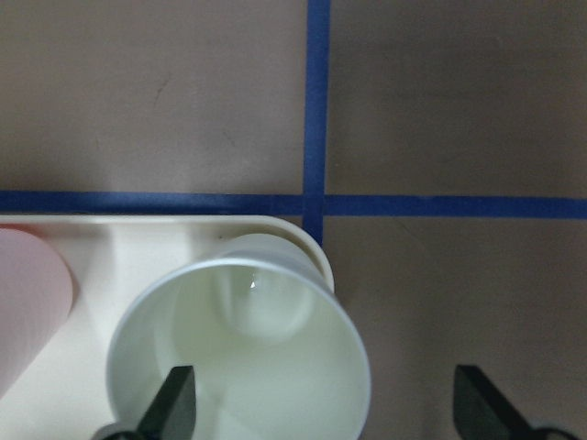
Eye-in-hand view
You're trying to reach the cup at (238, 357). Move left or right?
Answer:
Left.
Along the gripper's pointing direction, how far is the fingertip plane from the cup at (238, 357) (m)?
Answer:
Approx. 0.027 metres.
